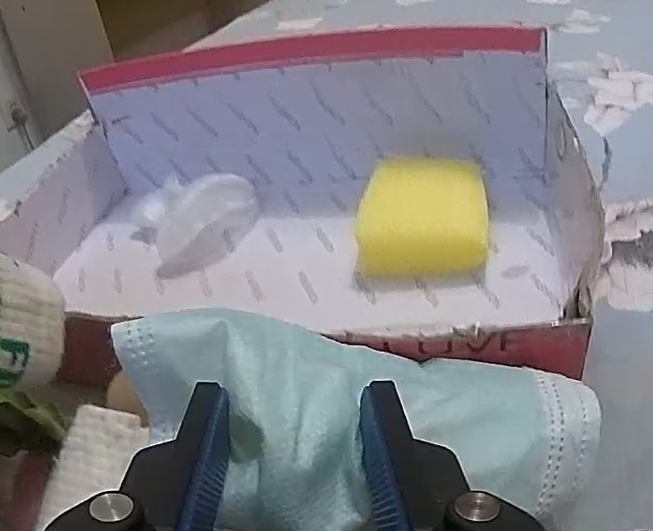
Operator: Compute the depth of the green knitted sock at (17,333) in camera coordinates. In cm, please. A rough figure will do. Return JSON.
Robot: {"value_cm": 15}
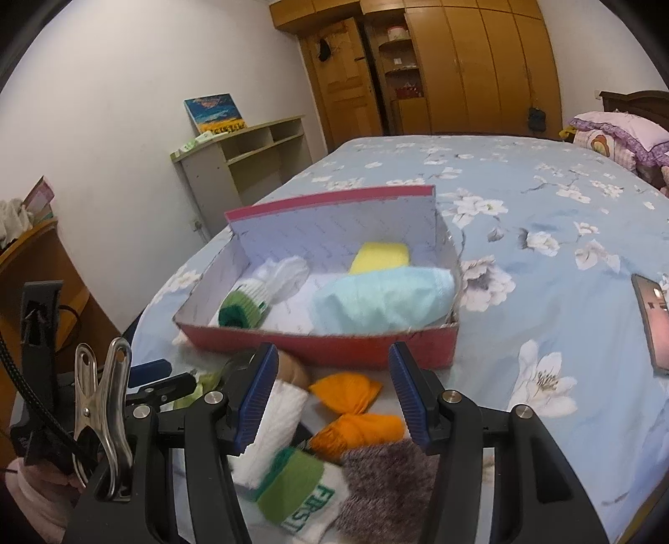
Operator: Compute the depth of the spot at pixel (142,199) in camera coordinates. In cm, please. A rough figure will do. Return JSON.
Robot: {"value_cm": 110}
